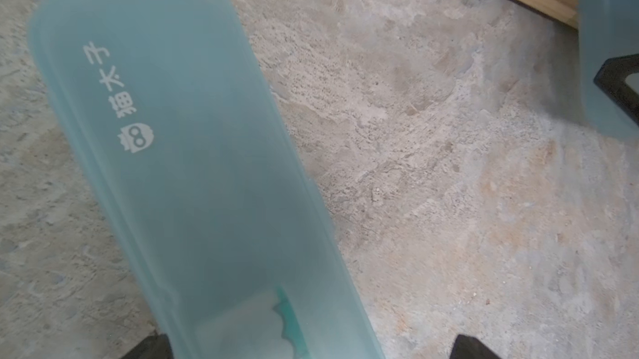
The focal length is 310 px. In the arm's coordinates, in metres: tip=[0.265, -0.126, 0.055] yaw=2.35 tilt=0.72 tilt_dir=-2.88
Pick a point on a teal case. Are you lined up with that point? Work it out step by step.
Teal case: pixel (162, 101)
Where the gripper would land if it went straight down: (282, 314)
Error right in the image ≈ -0.049 m
Error up in the image ≈ 0.080 m
Image right, in the arm's axes = (cos(yaw), sin(yaw)) = (cos(2.35), sin(2.35)) = (-0.703, 0.711)
Image up, in the arm's axes = (-sin(yaw), cos(yaw)) = (-0.711, -0.703)
Move = error right × image right + error up × image up = -0.049 × (-0.703, 0.711) + 0.080 × (-0.711, -0.703) = (-0.022, -0.091) m
Target = tip + move = (0.265, -0.126) + (-0.022, -0.091) = (0.243, -0.217) m
Length of the move = √((-0.022)² + (-0.091)²) = 0.094 m
Lined up (within 0.02 m)? 0.094 ≥ 0.02, so no
